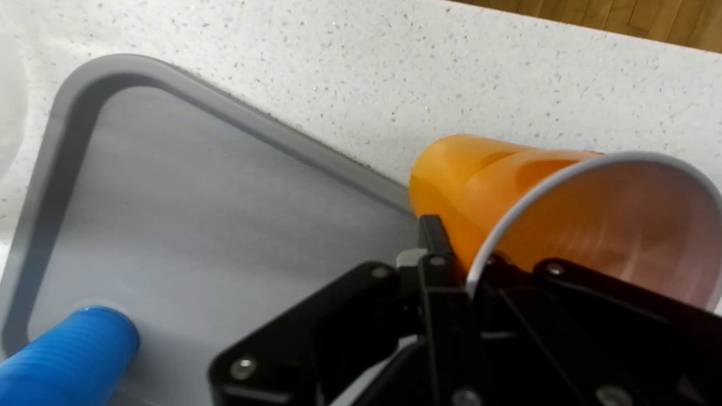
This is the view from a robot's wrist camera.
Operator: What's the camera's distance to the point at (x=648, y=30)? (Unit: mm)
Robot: 1051 mm
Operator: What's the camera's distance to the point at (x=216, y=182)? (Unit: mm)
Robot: 292 mm
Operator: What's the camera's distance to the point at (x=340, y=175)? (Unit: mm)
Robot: 289 mm
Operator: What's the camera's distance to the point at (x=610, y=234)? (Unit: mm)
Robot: 173 mm
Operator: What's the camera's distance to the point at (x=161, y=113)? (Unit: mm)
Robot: 274 mm
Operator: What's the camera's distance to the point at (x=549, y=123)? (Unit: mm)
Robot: 284 mm
